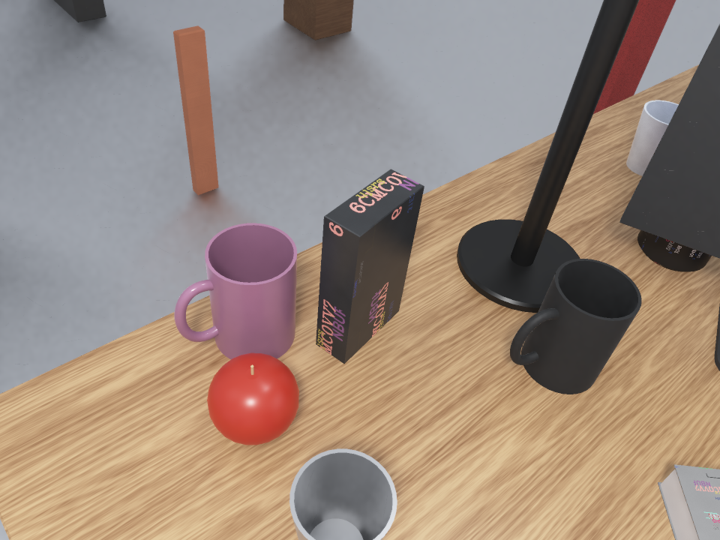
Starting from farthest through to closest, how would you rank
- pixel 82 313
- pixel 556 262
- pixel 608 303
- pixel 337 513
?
pixel 82 313 → pixel 556 262 → pixel 608 303 → pixel 337 513

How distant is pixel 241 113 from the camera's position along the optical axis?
8.170ft

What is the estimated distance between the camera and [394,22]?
330.6 centimetres

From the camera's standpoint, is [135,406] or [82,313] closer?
[135,406]

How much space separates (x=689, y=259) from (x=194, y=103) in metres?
1.529

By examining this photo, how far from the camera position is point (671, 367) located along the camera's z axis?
0.637 metres

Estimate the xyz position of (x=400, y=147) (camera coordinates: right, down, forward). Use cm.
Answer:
(16.4, -49.2, 241.8)

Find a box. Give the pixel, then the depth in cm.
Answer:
(365, 262), 51.8 cm

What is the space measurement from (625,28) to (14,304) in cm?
168.0

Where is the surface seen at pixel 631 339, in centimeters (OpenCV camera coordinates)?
(29.7, 7.6, 66.0)

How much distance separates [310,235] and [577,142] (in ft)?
4.742

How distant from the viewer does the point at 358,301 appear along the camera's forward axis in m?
0.548

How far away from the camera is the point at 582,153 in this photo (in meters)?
0.927

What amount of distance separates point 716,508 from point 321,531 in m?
0.321

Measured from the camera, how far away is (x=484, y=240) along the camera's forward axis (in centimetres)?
73.5

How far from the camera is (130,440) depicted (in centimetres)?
52.2

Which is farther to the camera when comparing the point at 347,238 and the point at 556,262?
the point at 556,262

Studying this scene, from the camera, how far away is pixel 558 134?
595 millimetres
